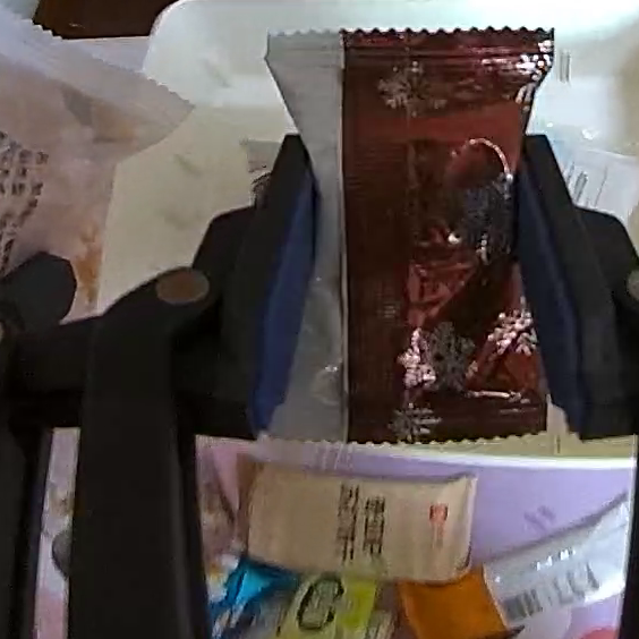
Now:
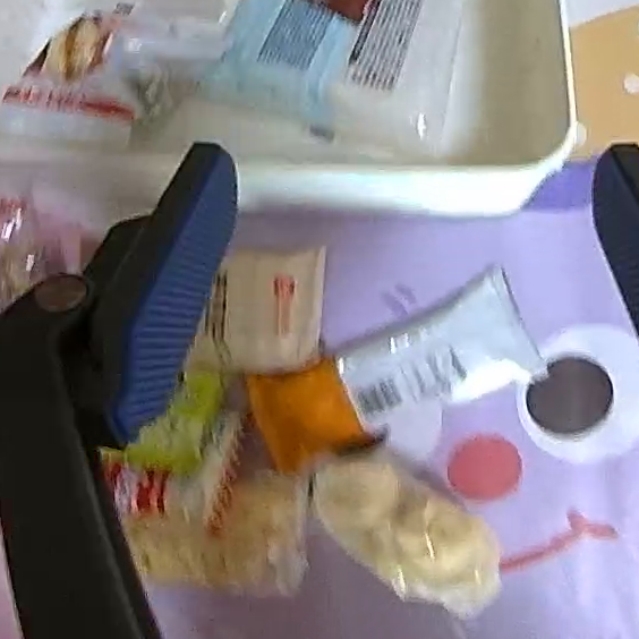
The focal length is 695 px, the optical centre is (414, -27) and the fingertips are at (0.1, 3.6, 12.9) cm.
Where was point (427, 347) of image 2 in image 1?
[567, 565]
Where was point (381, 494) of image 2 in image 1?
out of view
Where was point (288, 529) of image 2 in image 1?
out of view
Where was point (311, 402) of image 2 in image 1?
[460, 607]
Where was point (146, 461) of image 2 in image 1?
out of view
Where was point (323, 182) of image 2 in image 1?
[459, 456]
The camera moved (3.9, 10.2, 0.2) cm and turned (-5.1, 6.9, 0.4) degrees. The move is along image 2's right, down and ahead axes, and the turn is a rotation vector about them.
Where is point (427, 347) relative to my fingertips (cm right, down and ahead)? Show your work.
In image 1: (567, 565)
Lens distortion: too large to triangulate
Estimated depth ≈ 26.6 cm
Right of the camera ≈ 0.6 cm
Down from the camera ≈ 16.0 cm
Offset = (right, down, depth) - fingertips = (0.6, 16.0, 26.6) - (0.1, 3.6, 12.9) = (0.5, 12.4, 13.7) cm
Between the fingers? no
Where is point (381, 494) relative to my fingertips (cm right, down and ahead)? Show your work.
In image 1: out of view, so can't triangulate
Estimated depth ≈ 20.6 cm
Right of the camera ≈ -1.2 cm
Down from the camera ≈ 19.5 cm
Offset = (right, down, depth) - fingertips = (-1.2, 19.5, 20.6) - (0.1, 3.6, 12.9) = (-1.3, 15.9, 7.7) cm
Between the fingers? no
